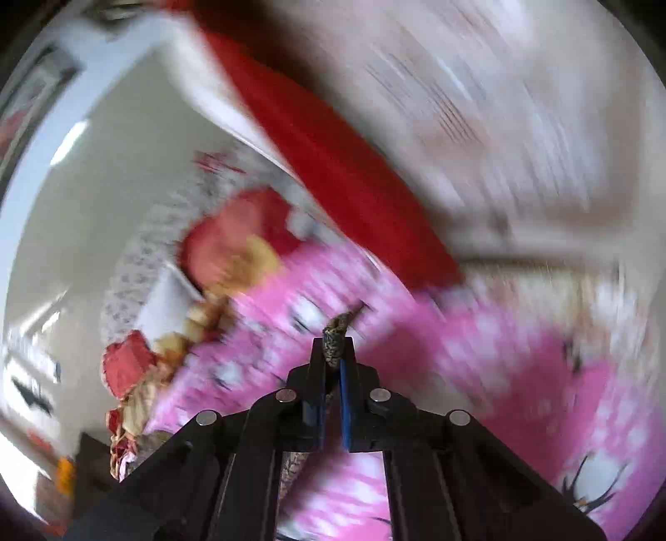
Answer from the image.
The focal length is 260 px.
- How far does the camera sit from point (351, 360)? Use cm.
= 10.2
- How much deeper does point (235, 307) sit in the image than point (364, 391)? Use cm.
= 33.7
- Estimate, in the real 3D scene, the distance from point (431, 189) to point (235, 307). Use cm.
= 36.2
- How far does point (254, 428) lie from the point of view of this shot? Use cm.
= 6.2
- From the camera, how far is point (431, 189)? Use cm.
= 18.1
